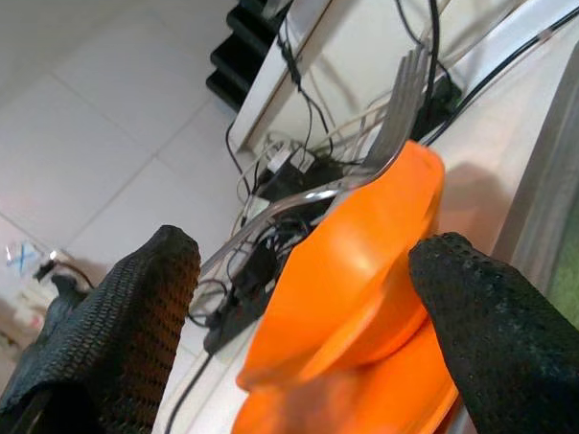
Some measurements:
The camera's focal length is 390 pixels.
(1) For this photo, is the surface at (317, 37) or the surface at (491, 185) closer to the camera?
Solution: surface at (491, 185)
(2) which one is more distant the surface at (215, 194) or the surface at (93, 295)
Solution: surface at (215, 194)
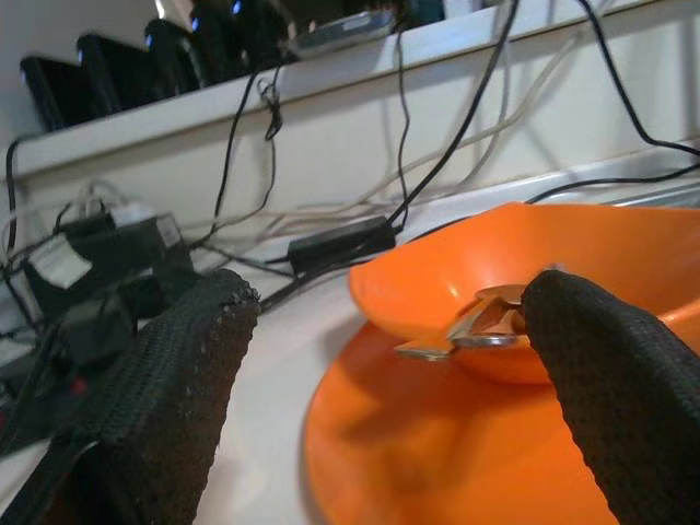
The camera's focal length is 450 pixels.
(3) For this photo, is the surface at (387, 109) or the surface at (650, 205) closer to the camera?
Solution: surface at (650, 205)
(4) which one is more distant the surface at (98, 120) or the surface at (30, 384)
Solution: surface at (98, 120)
